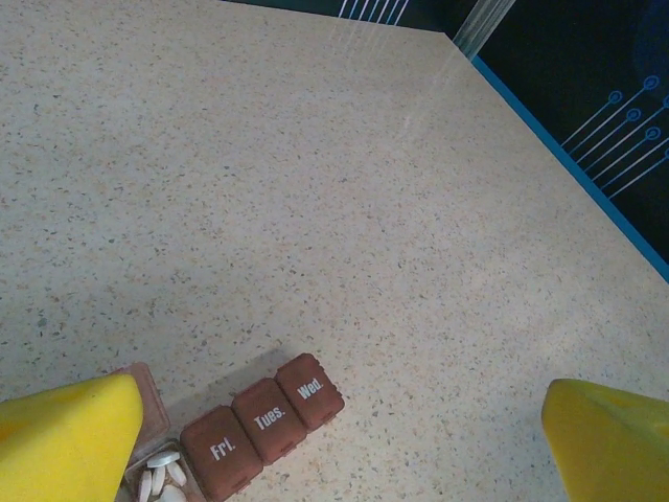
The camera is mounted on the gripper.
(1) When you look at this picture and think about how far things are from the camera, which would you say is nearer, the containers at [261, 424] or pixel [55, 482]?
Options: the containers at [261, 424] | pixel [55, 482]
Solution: pixel [55, 482]
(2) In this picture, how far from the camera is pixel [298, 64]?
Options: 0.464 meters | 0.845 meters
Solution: 0.464 meters
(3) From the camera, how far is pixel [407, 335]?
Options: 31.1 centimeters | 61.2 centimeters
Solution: 31.1 centimeters
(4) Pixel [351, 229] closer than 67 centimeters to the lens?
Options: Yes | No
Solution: Yes
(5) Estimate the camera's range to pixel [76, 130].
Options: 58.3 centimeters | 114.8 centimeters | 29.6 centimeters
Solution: 29.6 centimeters
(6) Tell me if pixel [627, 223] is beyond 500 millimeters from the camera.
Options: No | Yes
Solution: Yes
